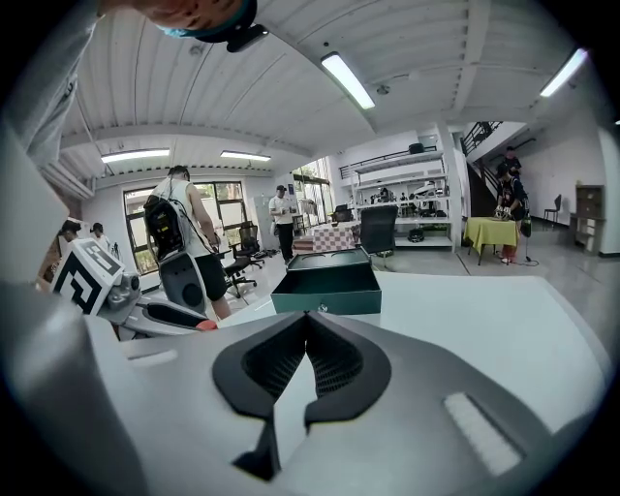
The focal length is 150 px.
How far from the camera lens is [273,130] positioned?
8.653 ft

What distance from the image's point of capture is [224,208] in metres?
4.46

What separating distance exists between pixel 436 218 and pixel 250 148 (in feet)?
15.21

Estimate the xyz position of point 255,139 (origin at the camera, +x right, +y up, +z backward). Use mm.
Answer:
(-1157, 2279, -2735)

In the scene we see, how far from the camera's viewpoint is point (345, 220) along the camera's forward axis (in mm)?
3871

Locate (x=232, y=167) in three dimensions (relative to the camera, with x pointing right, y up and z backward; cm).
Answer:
(-240.3, 241.9, -410.9)

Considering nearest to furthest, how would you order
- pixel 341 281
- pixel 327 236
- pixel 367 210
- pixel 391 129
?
pixel 341 281 < pixel 367 210 < pixel 327 236 < pixel 391 129

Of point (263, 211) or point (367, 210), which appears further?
point (263, 211)

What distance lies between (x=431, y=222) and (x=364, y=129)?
263.9 cm

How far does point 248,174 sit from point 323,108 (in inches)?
132.71

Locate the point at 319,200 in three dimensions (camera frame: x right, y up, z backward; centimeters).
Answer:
(45.2, 168.6, -568.5)

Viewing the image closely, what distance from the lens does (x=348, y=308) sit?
28.4cm

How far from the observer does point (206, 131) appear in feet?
6.41

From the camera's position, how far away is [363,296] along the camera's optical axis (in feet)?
0.88

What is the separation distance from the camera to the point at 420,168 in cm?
591.5

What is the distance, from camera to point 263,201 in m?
4.58

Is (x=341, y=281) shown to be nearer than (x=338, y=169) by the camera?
Yes

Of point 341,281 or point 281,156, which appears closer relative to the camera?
point 341,281

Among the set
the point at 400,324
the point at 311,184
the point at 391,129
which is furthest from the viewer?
the point at 311,184

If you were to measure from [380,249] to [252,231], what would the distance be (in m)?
3.06

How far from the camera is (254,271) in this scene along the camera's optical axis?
317.1 cm

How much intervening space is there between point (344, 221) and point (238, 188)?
3.76 m

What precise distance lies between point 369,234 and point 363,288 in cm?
154.2
